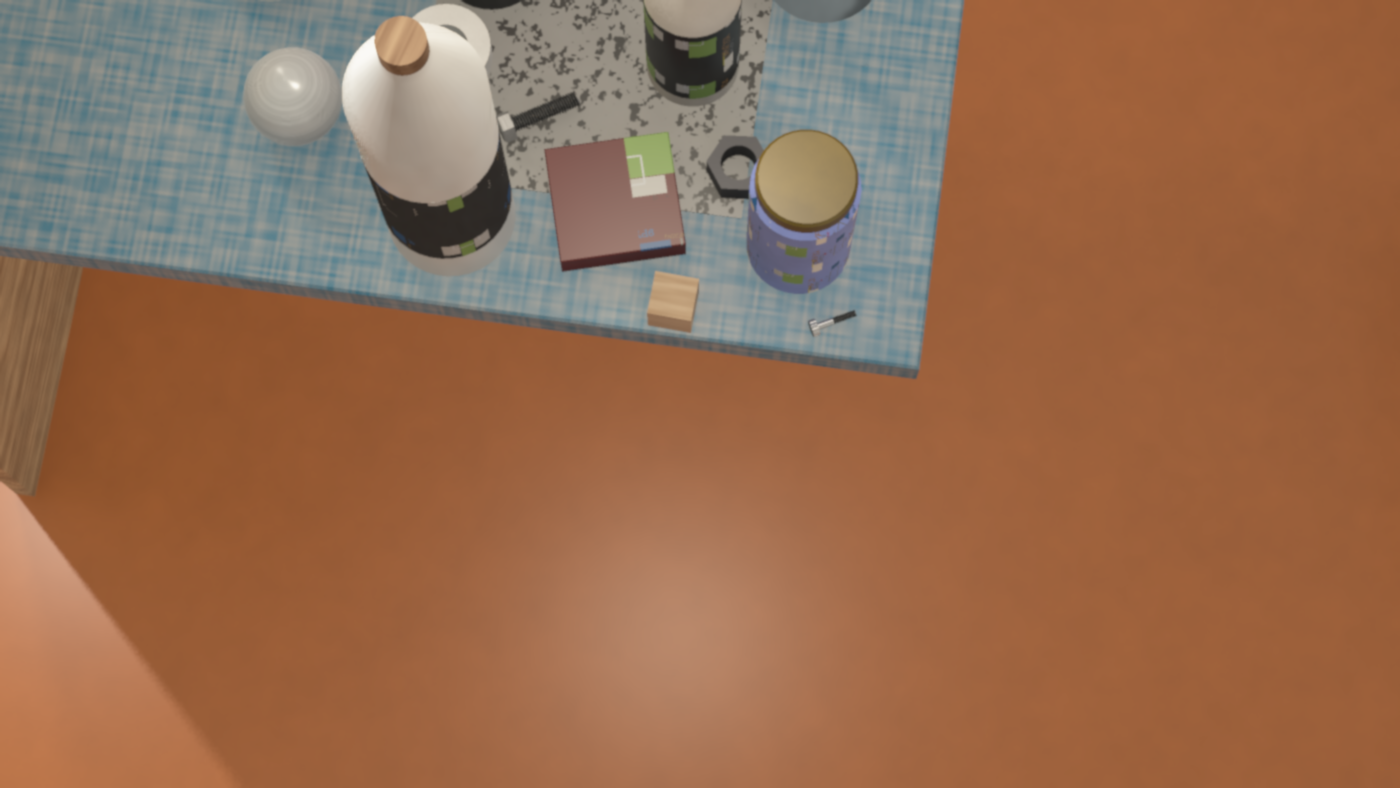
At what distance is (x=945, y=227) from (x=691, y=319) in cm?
103.8

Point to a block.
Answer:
(673,302)

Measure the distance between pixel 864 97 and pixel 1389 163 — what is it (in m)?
1.13

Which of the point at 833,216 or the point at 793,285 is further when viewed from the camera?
the point at 793,285

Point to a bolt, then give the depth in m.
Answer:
(534,115), 1.738 m

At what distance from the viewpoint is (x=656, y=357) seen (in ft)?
8.69

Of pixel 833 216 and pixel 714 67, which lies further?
pixel 714 67

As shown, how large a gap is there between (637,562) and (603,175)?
932mm

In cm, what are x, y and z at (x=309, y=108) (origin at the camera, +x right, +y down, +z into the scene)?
(-26.2, -19.1, 169.5)

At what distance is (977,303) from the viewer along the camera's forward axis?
2664 millimetres

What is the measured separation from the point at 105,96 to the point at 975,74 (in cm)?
121.0

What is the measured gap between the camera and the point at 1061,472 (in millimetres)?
2618

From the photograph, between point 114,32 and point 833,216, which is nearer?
point 833,216

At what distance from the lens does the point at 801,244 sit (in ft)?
5.28

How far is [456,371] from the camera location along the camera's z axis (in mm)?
2644

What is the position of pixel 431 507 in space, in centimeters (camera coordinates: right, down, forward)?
(-27.7, 11.7, 260.8)

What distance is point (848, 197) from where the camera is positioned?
1.59m

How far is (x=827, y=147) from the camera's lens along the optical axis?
1597mm

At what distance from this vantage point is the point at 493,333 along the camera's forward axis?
8.708 ft
